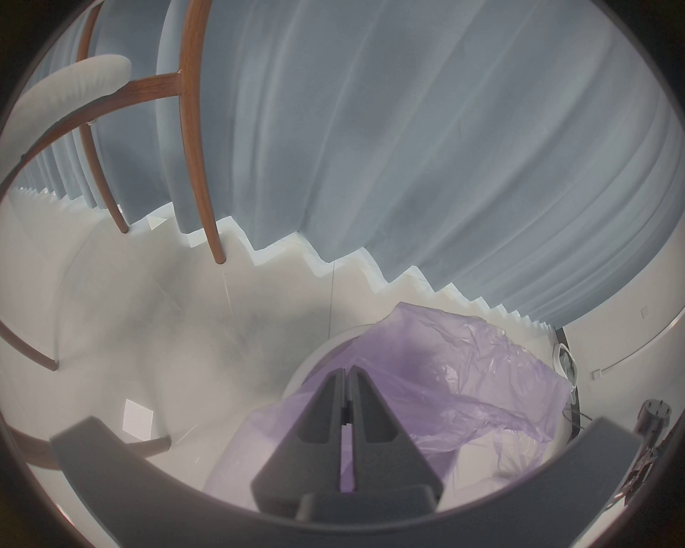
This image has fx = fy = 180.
sensor-to-point at [213, 409] distance: 25.1 cm
the point at [213, 409] to the point at [181, 291] straight line: 26.3 cm
measured depth of the point at [276, 295]: 42.8 cm
the point at [239, 383] depth value: 29.8 cm
the point at [181, 291] depth: 33.8 cm
